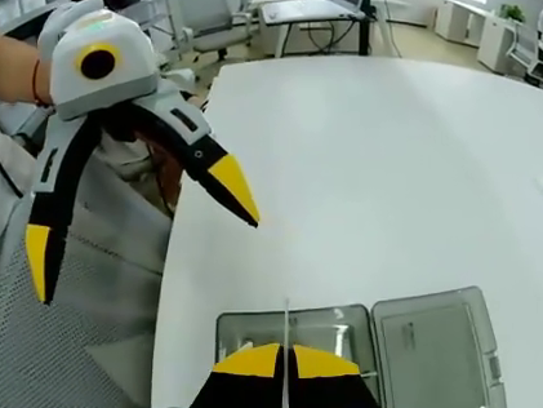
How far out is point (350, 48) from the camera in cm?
222.5

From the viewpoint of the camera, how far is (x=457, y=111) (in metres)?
0.43

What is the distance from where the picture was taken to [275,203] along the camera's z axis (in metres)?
0.33

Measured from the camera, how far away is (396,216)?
0.29 metres

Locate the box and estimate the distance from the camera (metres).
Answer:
(230, 329), 0.196 metres

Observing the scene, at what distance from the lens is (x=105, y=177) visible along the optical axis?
25.4 cm

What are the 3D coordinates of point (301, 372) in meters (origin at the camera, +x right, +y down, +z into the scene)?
(0.010, 0.059, 0.082)

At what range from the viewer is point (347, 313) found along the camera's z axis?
192mm

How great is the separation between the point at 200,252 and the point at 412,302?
0.22 m

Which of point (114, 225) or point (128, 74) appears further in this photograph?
point (114, 225)

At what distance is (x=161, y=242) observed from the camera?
0.31 meters

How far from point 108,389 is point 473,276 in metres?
0.39

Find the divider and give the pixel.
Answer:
[285,324]

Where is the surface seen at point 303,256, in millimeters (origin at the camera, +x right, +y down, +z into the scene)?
(33, 54, 275)

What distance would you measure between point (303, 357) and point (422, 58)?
3.52m

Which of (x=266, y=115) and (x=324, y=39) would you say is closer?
(x=266, y=115)

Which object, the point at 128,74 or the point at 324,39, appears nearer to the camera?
the point at 128,74

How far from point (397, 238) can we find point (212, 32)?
2788mm

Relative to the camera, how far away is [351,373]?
0.08 metres
